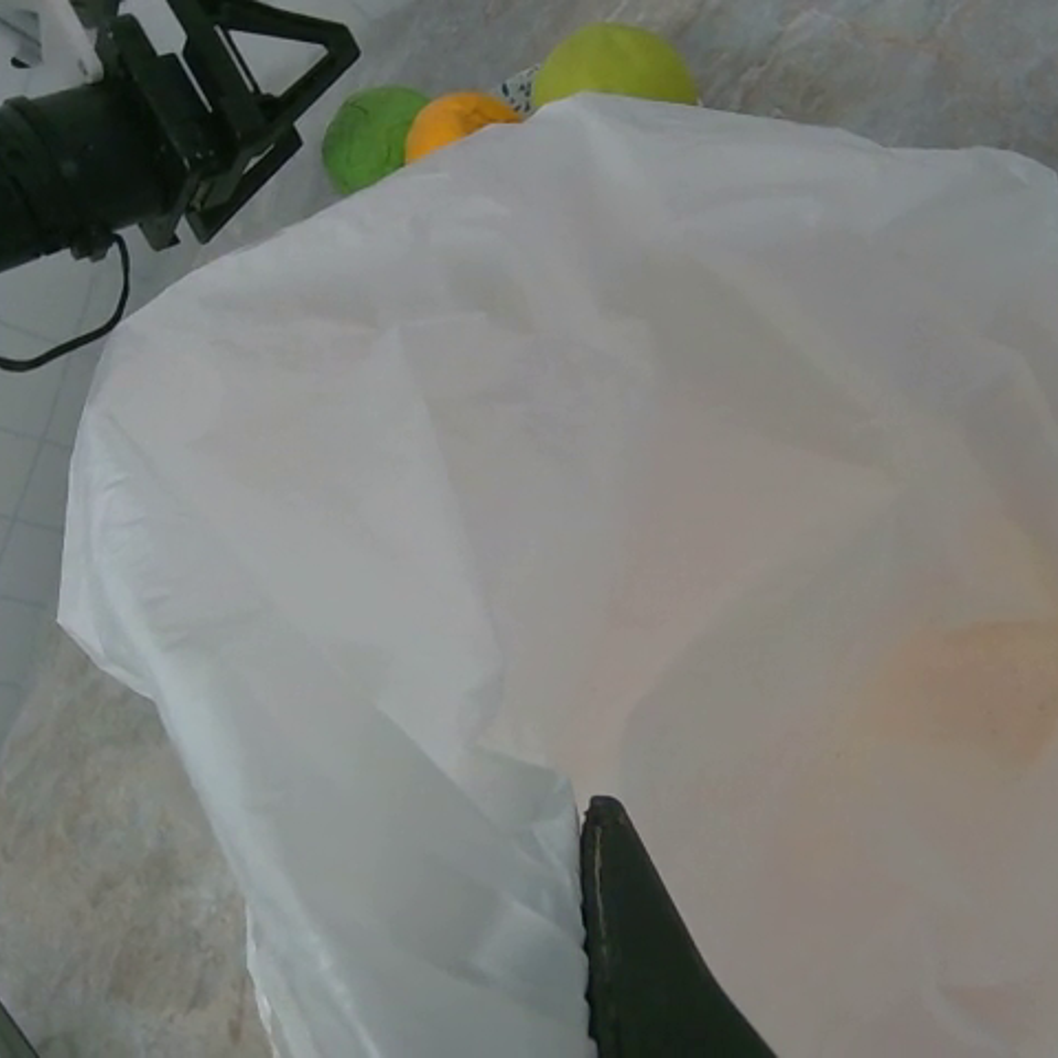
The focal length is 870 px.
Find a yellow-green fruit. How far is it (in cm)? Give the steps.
Position in the image: (609, 56)
Endpoints: (542, 64), (683, 62)
Apparent size = √((683 - 542)² + (64 - 62)²) = 141 px
Real size ≈ 5.4 cm
Depth = focal length · real size / apparent size = 870 · 5.4 / 141 = 33.3 cm
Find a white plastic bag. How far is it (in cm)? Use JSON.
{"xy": [893, 508], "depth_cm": 25.4}
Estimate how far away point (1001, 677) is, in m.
0.24
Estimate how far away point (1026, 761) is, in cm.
23.6
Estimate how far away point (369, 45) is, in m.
0.59
